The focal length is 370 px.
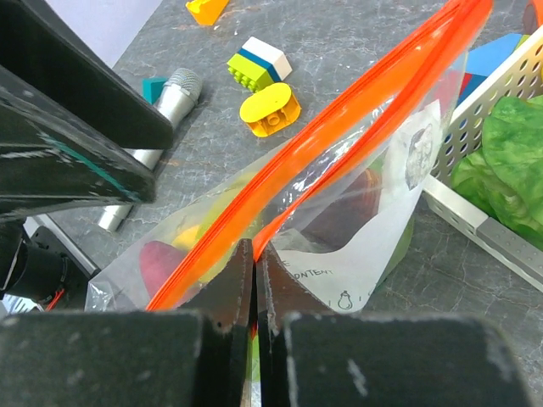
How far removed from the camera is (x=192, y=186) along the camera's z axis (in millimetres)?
446

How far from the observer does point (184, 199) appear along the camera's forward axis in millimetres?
442

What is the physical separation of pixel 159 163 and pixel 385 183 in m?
0.396

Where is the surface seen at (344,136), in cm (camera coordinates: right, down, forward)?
(2.8, -2.7, 14.5)

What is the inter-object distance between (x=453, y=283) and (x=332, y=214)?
190 millimetres

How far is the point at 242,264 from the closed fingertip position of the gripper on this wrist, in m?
0.038

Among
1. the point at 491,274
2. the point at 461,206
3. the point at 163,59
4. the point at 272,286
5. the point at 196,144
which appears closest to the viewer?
the point at 272,286

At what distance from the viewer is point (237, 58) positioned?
460mm

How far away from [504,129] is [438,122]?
94 millimetres

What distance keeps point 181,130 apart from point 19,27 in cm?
36.2

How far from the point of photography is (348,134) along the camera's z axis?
14.5 cm

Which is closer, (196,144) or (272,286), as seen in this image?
(272,286)

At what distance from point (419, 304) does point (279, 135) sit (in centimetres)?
23.1

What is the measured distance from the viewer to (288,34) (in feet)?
1.594

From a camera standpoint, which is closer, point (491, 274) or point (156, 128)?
point (156, 128)

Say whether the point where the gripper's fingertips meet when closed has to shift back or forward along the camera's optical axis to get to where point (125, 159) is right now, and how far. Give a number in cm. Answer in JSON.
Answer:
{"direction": "back", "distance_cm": 2.1}

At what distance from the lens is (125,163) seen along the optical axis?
0.128 m

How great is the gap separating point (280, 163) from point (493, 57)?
273 millimetres

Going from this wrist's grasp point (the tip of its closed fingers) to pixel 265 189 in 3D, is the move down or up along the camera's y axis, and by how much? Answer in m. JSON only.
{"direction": "up", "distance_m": 0.023}

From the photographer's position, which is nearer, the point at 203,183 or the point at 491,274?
the point at 491,274

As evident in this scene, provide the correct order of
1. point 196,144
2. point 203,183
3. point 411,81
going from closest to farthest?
point 411,81
point 203,183
point 196,144

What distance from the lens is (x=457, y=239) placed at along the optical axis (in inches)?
11.91

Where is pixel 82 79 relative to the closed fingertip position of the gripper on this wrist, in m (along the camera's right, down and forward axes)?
(-0.073, -0.070, 0.002)

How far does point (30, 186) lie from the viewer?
0.421 feet

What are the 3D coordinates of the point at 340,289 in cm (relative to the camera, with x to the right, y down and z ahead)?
(3.0, 3.8, 16.2)

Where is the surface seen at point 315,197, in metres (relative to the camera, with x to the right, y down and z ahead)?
(0.017, -0.003, 0.149)

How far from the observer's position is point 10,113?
0.108 metres
